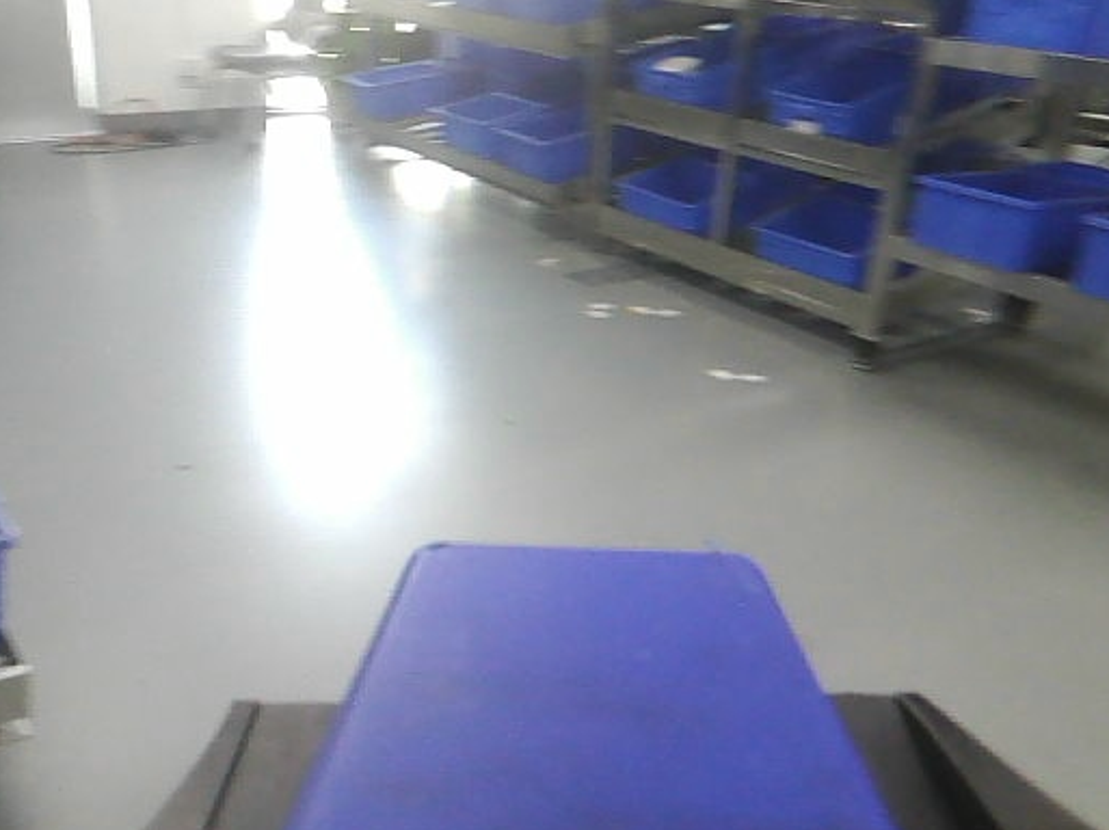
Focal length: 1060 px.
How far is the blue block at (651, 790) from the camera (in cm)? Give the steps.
True span: about 4.1 cm
Endpoints: (303, 790), (872, 790)
Span in the image = 872 - 303 = 569 px
Depth = focal length * true span / span in the image = 1060 * 4.1 / 569 = 7.6 cm
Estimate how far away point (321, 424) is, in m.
2.502
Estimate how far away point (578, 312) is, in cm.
327.1
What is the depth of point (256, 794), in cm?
9.5
